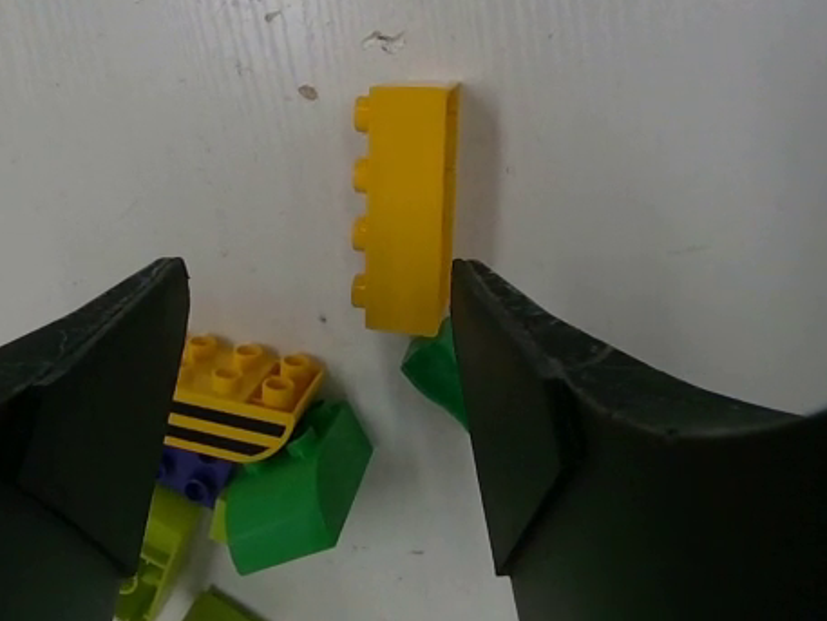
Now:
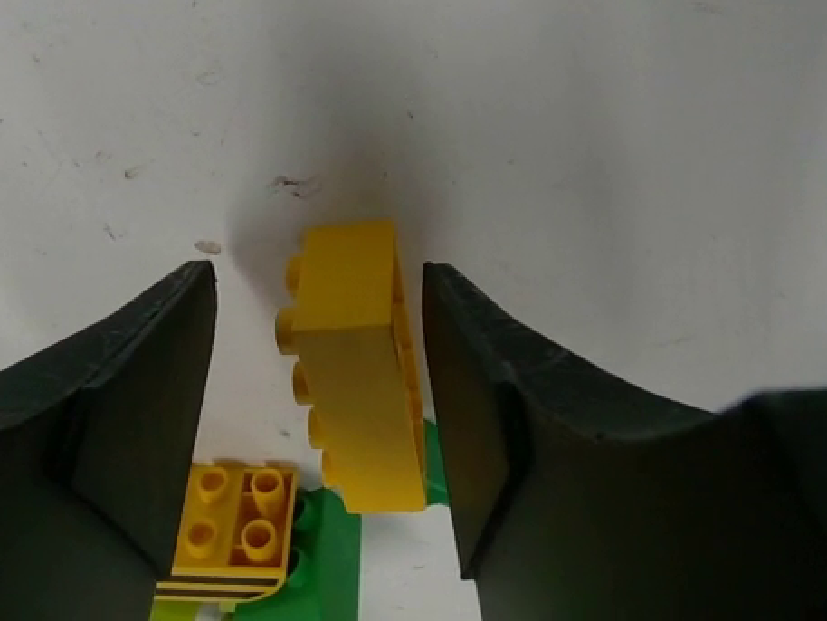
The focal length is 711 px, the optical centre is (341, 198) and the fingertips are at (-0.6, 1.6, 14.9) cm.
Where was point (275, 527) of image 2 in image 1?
[295, 385]
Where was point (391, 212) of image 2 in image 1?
[454, 74]
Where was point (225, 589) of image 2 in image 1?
[234, 435]
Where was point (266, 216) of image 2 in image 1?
[359, 66]
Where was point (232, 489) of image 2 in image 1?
[262, 361]
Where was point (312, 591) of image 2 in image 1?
[311, 459]
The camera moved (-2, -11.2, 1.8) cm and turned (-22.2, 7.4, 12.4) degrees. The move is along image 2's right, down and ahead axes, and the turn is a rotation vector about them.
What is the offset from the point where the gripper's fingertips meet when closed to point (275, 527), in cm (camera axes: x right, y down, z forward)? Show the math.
Same point in image 1: (295, 385)
Lens distortion: small
Corrected for the turn = (295, 385) rotated by (22.2, -7.4, -12.4) degrees = (215, 123)
Disparity in y = 123 - 527 = -404 px
Pixels from centre = 123 - 198 = -75 px
Depth = (focal length * move down - pixels from centre * move ahead) / disparity = (711 * (-11.2) - (-75) * 1.8) / (-404) = (-7963.2 - (-135)) / (-404) = -7828.2 / (-404) = 19.4 cm
Right of the camera = (x - centre x) * depth / focal length = (275 - 341) * 19.4 / 711 = -1.8 cm
Down from the camera = (y - centre y) * depth / focal length = (527 - 198) * 19.4 / 711 = 9.0 cm
Offset = (right, down, depth) - fingertips = (-1.8, 9.0, 19.4) - (-0.6, 1.6, 14.9) = (-1.2, 7.4, 4.5) cm
Between the fingers? no
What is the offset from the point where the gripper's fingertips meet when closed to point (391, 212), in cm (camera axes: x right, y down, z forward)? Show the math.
Same point in image 1: (454, 74)
Lens distortion: small
Corrected for the turn = (454, 74) rotated by (22.2, -7.4, -12.4) degrees = (305, -259)
Disparity in y = -259 - 212 = -471 px
Pixels from centre = -259 - 198 = -457 px
Depth = (focal length * move down - pixels from centre * move ahead) / disparity = (711 * (-11.2) - (-457) * 1.8) / (-471) = (-7963.2 - (-822.6)) / (-471) = -7140.6 / (-471) = 15.2 cm
Right of the camera = (x - centre x) * depth / focal length = (391 - 341) * 15.2 / 711 = 1.1 cm
Down from the camera = (y - centre y) * depth / focal length = (212 - 198) * 15.2 / 711 = 0.3 cm
Offset = (right, down, depth) - fingertips = (1.1, 0.3, 15.2) - (-0.6, 1.6, 14.9) = (1.7, -1.3, 0.3) cm
Between the fingers? maybe
